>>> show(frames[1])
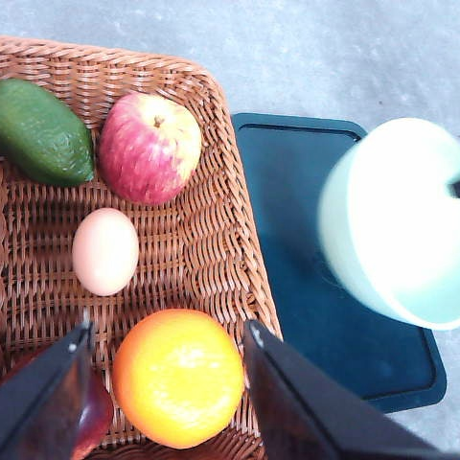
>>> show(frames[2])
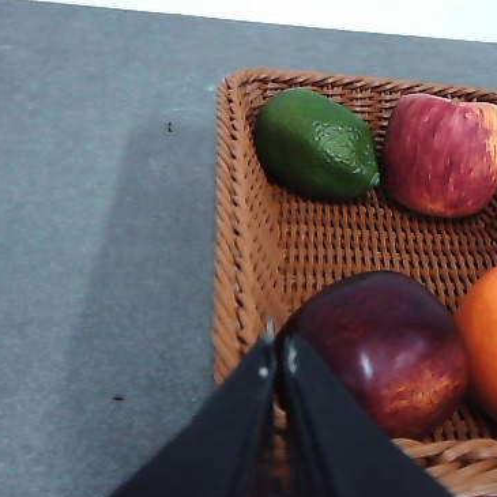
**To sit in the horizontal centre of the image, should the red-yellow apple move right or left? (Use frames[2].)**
left

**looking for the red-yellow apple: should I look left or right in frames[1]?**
left

